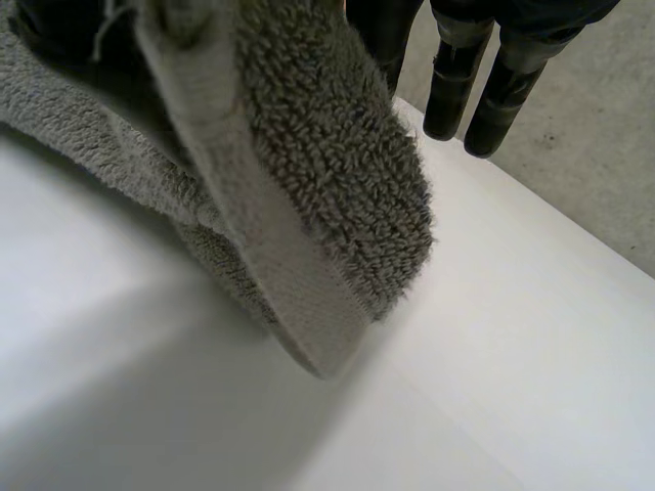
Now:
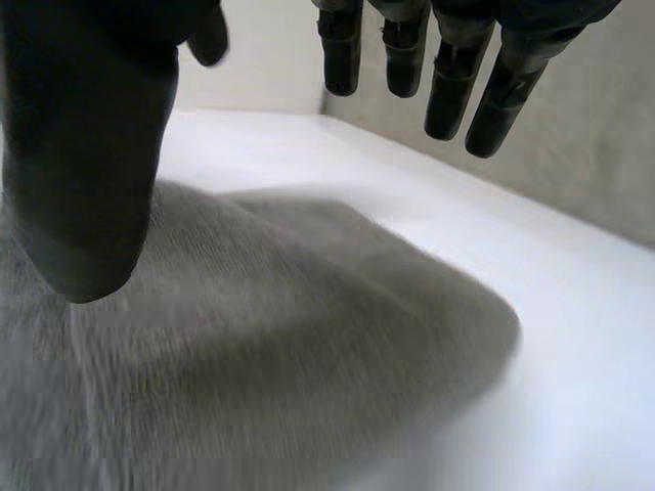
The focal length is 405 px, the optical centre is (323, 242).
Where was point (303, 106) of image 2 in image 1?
out of view
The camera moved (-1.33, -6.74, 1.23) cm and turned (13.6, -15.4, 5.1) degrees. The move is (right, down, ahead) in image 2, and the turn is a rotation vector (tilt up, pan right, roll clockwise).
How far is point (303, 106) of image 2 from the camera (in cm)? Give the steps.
In image 1: out of view, so can't triangulate
Estimated depth ≈ 93.0 cm
